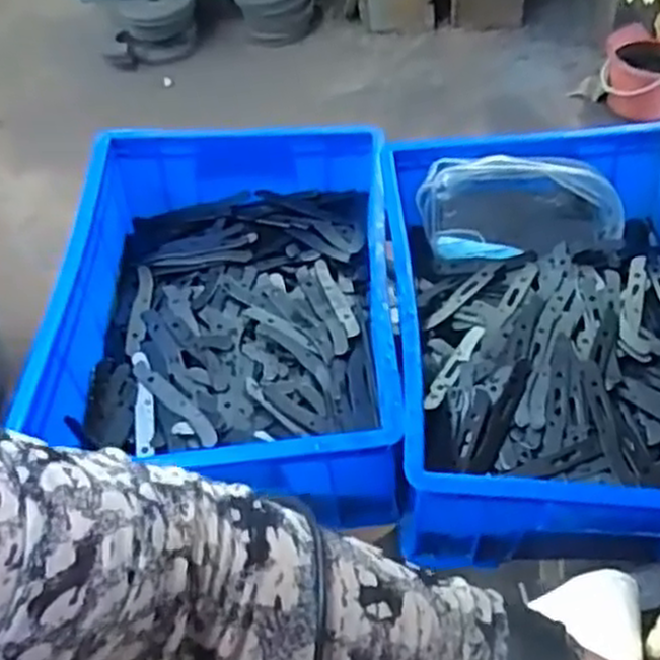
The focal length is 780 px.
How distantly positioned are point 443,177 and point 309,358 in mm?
231

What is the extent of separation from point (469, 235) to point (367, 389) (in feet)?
0.692

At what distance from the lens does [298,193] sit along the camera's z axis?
34.44 inches

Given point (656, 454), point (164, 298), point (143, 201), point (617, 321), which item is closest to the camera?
point (656, 454)

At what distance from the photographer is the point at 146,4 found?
2.099 metres

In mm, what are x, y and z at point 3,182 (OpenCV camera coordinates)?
(-801, -364, 1949)

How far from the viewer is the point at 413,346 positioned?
2.024 feet

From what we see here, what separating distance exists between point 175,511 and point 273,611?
0.052 metres

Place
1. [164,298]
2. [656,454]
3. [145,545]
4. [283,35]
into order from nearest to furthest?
[145,545]
[656,454]
[164,298]
[283,35]

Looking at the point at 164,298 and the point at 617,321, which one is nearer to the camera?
the point at 617,321

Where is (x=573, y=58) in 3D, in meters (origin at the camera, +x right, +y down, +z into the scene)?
(0.699, -0.781, 2.155)

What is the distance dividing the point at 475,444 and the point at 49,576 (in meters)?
0.460

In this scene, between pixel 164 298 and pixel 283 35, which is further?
pixel 283 35

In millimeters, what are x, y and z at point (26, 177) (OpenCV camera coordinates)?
(-740, -374, 1936)

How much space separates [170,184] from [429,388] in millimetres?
389

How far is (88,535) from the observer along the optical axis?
0.255 metres

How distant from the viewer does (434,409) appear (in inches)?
26.26

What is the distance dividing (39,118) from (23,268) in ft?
1.262

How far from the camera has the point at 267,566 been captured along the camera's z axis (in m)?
0.295

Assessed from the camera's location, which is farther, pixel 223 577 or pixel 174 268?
pixel 174 268

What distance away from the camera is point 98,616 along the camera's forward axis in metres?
0.259

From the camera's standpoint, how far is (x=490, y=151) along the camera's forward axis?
77.9 cm

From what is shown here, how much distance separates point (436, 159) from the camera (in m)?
0.805
